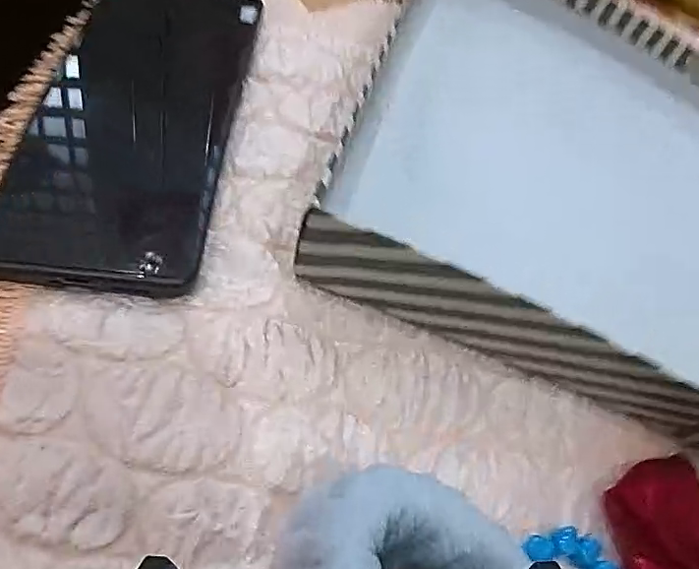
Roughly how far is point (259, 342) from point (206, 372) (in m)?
0.02

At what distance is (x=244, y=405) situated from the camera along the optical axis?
0.552 feet

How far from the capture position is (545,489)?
0.18 m

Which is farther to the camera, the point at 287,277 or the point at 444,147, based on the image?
the point at 444,147

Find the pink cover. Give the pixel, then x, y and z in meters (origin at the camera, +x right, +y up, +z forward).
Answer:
(179, 411), at (-0.048, -0.034, 0.162)

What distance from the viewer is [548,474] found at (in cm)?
17.8

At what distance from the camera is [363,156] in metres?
0.22

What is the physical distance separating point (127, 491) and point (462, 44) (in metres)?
0.25

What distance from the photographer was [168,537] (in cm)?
14.4

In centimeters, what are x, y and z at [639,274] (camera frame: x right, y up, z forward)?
(11.9, 0.9, 23.2)

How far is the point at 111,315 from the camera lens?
172 millimetres

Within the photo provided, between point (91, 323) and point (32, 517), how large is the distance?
0.195 feet

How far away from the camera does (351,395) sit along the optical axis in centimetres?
17.7

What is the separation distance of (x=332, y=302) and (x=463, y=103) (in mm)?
119

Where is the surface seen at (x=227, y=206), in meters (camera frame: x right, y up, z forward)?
(-0.041, 0.027, 0.203)

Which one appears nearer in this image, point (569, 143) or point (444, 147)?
point (444, 147)

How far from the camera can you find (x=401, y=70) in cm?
25.5

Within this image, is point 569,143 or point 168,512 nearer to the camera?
point 168,512
